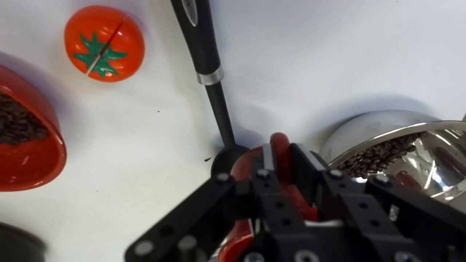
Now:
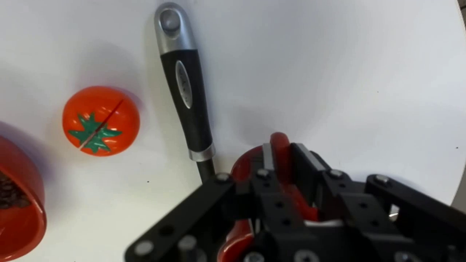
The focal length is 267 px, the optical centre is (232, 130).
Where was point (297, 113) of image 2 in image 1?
[307, 30]
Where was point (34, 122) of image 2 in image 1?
[36, 51]
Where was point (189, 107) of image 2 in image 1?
[194, 24]
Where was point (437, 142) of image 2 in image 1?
[453, 57]
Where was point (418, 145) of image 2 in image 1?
[432, 61]
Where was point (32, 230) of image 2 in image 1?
[53, 160]
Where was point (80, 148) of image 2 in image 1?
[87, 74]
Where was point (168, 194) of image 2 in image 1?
[179, 123]
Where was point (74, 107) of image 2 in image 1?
[75, 29]
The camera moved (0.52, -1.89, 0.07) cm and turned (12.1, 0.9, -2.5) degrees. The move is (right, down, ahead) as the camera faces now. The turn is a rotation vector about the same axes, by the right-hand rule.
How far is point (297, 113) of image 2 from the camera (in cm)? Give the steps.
Match in image 1: (307, 30)
Lens distortion: small
Without the rotation = (307, 30) rotated by (-12.1, -0.9, 2.5) degrees = (302, 94)
Shift in y = 94 − 113 = -19 px
Pixels from centre = 94 − 130 = -36 px
Depth = (focal length × move down − pixels from centre × move ahead) ÷ shift = (267 × (-1.89) − (-36) × 0.07) ÷ (-19) = (-504.63 − (-2.52)) ÷ (-19) = -502.11 ÷ (-19) = 26.4 cm
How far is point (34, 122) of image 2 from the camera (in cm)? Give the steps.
Match in image 1: (36, 51)
Lens distortion: small
Without the rotation = (36, 51) rotated by (-12.1, -0.9, 2.5) degrees = (40, 101)
Shift in y = 101 − 122 = -21 px
Pixels from centre = 101 − 130 = -29 px
Depth = (focal length × move down − pixels from centre × move ahead) ÷ shift = (267 × (-1.89) − (-29) × 0.07) ÷ (-21) = (-504.63 − (-2.03)) ÷ (-21) = -502.6 ÷ (-21) = 23.9 cm
